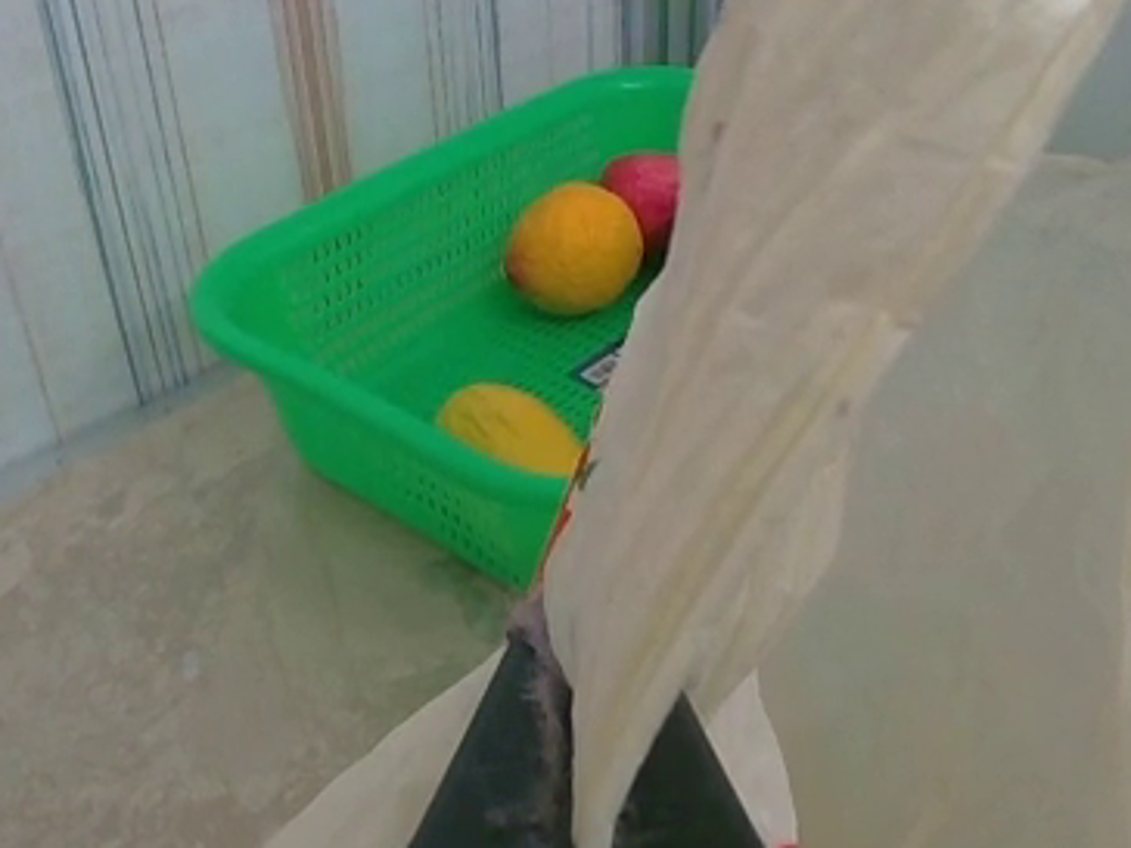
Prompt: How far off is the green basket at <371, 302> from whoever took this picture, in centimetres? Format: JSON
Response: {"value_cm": 63}

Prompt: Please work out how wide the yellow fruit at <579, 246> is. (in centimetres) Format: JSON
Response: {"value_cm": 7}

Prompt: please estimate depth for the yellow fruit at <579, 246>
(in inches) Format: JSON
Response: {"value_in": 25}

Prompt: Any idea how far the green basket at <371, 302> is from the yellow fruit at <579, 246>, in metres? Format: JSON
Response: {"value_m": 0.11}

